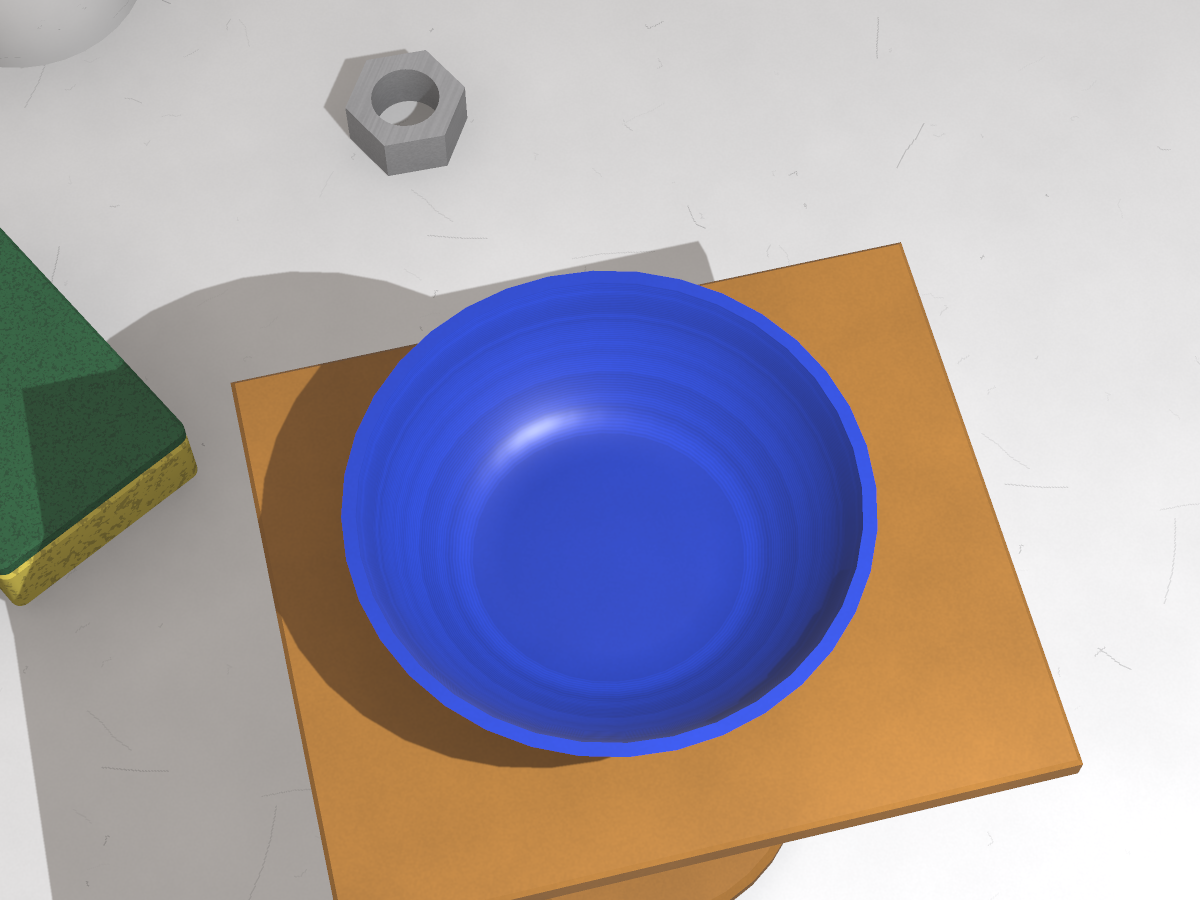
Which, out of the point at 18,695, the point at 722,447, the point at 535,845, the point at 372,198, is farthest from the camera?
the point at 372,198

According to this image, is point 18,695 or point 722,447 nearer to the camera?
point 722,447

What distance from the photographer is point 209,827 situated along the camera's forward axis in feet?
2.11

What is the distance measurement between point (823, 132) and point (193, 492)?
0.736 feet

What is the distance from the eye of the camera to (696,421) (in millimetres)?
534

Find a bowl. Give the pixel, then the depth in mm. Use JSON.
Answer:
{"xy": [609, 513], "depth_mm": 529}

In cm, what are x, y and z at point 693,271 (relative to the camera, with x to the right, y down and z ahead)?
(2.8, -5.4, 72.1)

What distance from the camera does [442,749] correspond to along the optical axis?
0.51m

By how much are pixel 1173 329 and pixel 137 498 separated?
0.31m

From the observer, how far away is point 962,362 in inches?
27.85

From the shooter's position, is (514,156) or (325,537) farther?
(514,156)

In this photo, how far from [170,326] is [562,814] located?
0.874ft

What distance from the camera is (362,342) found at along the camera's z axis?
70.9 centimetres

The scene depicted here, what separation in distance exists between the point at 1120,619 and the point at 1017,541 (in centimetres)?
3.6

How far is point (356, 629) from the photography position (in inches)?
20.50

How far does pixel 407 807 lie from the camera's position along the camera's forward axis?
1.650ft

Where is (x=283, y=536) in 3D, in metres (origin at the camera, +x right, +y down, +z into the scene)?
(-0.070, 0.019, 0.530)

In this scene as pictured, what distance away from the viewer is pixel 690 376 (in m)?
0.53
